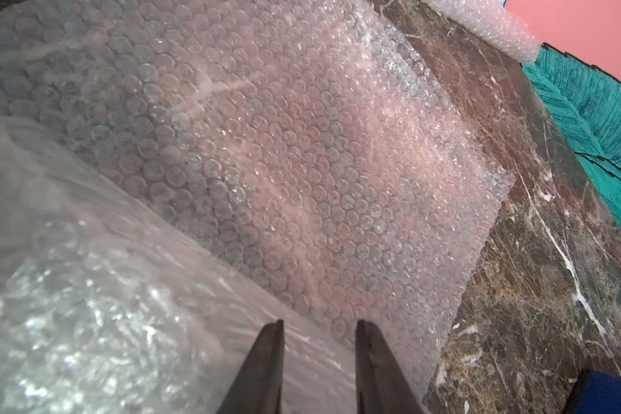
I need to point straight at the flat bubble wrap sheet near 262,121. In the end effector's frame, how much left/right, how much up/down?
Left: 3.5 cm, then up: 2.5 cm

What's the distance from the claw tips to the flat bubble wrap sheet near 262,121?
Approx. 12.9 cm

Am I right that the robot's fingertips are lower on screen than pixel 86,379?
No

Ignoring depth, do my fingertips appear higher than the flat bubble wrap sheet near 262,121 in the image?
No

